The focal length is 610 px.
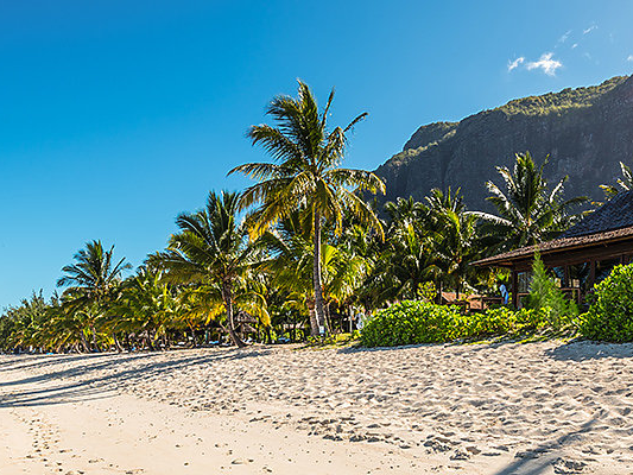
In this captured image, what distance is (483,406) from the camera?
19.5ft

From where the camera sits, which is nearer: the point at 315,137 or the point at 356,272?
the point at 315,137

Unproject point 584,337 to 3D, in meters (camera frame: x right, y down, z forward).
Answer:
(4.35, 1.62, 9.79)

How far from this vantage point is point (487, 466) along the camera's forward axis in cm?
419

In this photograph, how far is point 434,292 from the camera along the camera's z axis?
26.8 metres

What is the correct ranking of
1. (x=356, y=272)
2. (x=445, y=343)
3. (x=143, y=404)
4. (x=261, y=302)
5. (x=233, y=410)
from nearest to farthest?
(x=233, y=410), (x=143, y=404), (x=445, y=343), (x=356, y=272), (x=261, y=302)

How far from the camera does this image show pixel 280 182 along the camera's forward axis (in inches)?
698

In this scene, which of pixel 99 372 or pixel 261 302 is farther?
pixel 261 302

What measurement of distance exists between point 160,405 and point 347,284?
45.5 ft

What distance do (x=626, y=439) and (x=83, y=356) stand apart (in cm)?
3622

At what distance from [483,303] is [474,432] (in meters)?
25.1

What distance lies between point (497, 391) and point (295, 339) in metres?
31.4

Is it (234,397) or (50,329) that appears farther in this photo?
(50,329)

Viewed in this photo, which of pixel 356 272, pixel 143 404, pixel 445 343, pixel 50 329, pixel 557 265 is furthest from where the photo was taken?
pixel 50 329

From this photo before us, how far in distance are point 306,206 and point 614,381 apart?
12.8 meters

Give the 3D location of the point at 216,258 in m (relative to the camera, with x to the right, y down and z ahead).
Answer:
(-3.98, 0.83, 24.72)

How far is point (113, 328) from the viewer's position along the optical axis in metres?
43.0

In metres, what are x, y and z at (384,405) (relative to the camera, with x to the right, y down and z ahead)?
(0.76, 1.86, 6.78)

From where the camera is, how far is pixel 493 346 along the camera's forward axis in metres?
10.7

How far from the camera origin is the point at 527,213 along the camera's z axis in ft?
84.9

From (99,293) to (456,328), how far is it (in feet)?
107

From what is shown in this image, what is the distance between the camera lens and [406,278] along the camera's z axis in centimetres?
2612

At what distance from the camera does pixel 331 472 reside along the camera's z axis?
14.5 ft
